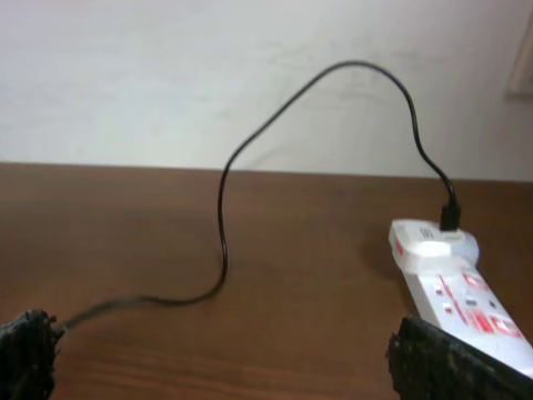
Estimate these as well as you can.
I need to line up with the socket at x=464, y=306. How far sideways? Use a full sentence.
Answer: The lateral move that lines the hand up with the socket at x=464, y=306 is 0.195 metres right.
I need to line up with the charger at x=221, y=223. How far sideways? Use a full sentence.
Answer: The lateral move that lines the hand up with the charger at x=221, y=223 is 0.009 metres left.
I need to line up with the adapter at x=426, y=246. How far sideways? Use a full sentence.
Answer: The lateral move that lines the hand up with the adapter at x=426, y=246 is 0.185 metres right.
how far in front of the tool tip is the socket at x=464, y=306, along the approach
Use a full sentence.
Answer: The forward distance from the fingertips along the approach axis to the socket at x=464, y=306 is 0.161 metres.
Would a 0.2 metres advance of the TCP along its approach vector fall short of the charger at x=221, y=223?
Answer: yep
How far must the jaws travel forward to reach the level of the adapter at x=426, y=246? Use a full sentence.
Answer: In the pointing direction, the distance still to close between the jaws and the adapter at x=426, y=246 is 0.215 metres.
